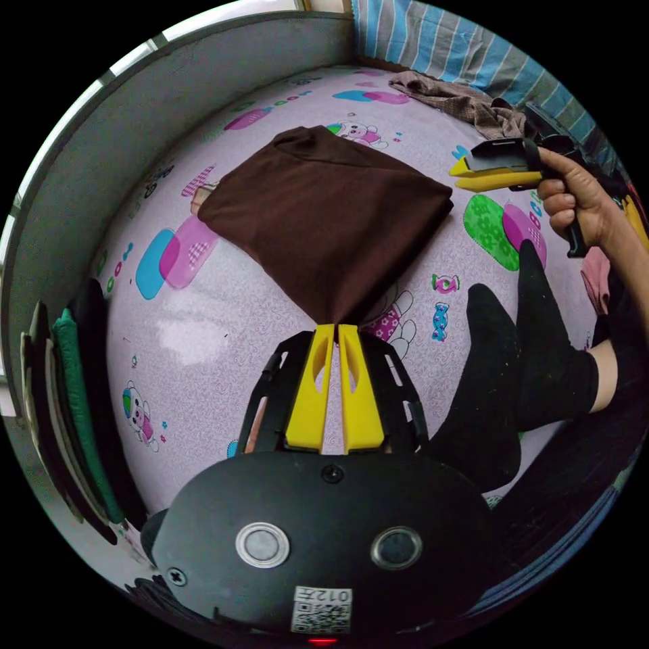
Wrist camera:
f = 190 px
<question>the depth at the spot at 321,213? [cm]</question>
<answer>24 centimeters.</answer>
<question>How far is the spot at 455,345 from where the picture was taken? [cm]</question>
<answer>24 centimeters.</answer>
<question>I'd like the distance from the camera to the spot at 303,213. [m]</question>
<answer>0.25 meters.</answer>
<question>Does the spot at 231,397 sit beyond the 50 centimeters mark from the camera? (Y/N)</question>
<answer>N.</answer>
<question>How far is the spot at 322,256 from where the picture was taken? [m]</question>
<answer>0.23 meters.</answer>
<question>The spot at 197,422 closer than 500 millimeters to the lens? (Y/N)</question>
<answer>Y.</answer>
